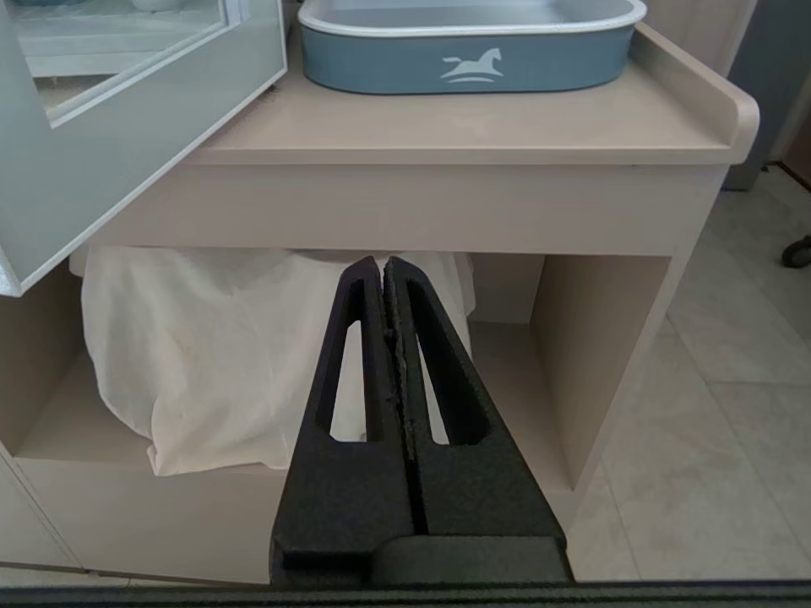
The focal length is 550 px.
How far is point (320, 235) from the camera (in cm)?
50.2
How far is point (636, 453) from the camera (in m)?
1.280
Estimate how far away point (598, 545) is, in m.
1.134
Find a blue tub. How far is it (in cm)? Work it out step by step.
Position in the image: (389, 47)
Endpoints: (303, 47), (628, 47)
Size in pixels = 628 − 303 = 325 px
Real size ≈ 30.9 cm
Depth = focal length × real size / size in pixels = 550 × 30.9 / 325 = 52.3 cm
